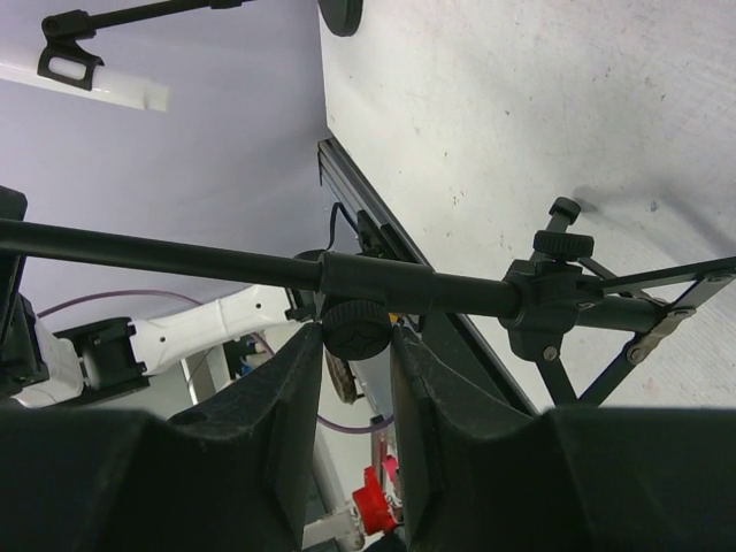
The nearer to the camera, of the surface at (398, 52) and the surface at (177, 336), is the surface at (398, 52).
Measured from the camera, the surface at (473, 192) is 0.381 meters away.
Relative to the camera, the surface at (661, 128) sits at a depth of 0.210 meters.
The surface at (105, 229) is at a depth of 0.737 meters.
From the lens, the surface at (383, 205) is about 0.610 meters away.
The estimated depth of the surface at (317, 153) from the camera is 0.802 meters.
